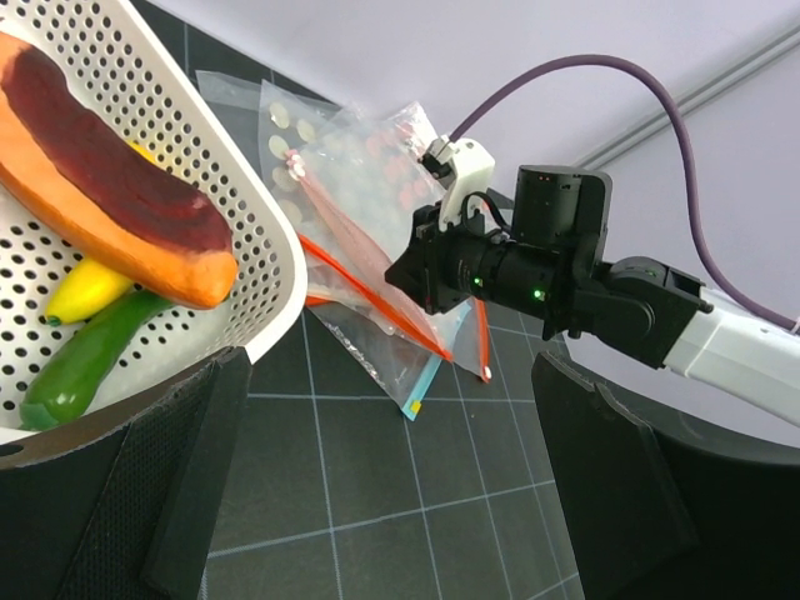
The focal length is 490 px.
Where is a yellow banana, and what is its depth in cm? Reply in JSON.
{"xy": [93, 286], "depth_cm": 29.9}
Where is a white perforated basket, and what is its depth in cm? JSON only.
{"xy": [123, 75], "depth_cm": 35.9}
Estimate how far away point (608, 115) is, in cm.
84.1
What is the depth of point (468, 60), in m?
0.67
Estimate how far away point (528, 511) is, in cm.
57.4
